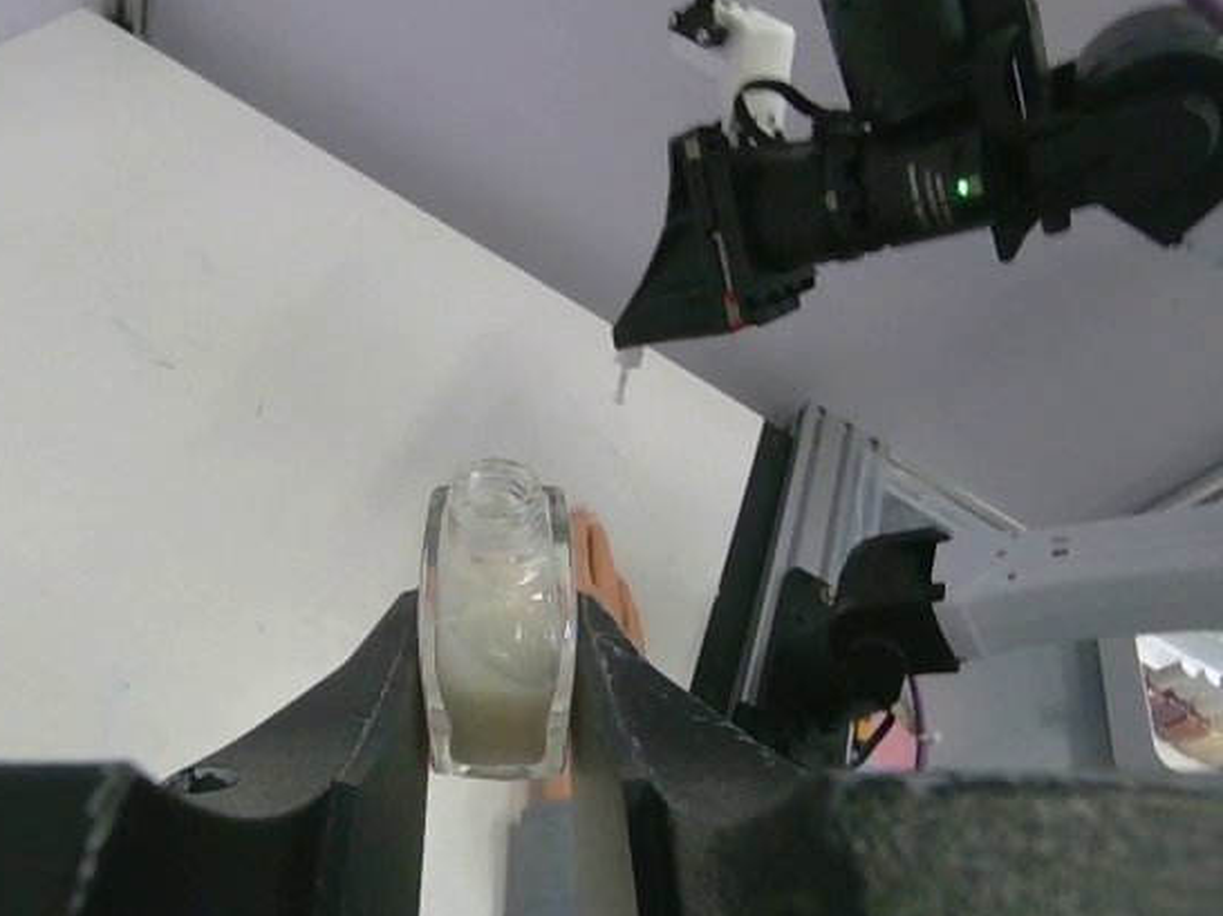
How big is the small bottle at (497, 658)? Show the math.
Actual size ≈ 4.6 cm
Edge pixels: (497, 460), (497, 778)
Apparent size = 778 − 460 = 318 px
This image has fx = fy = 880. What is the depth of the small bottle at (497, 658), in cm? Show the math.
Distance from the camera = focal length × actual size ÷ apparent size = 880 × 4.6 ÷ 318 = 12.7 cm
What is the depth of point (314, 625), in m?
0.52
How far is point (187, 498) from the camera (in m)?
0.53
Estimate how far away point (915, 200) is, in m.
0.36
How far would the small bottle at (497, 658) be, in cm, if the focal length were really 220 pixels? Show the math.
Distance from the camera = focal length × actual size ÷ apparent size = 220 × 4.6 ÷ 318 = 3.2 cm
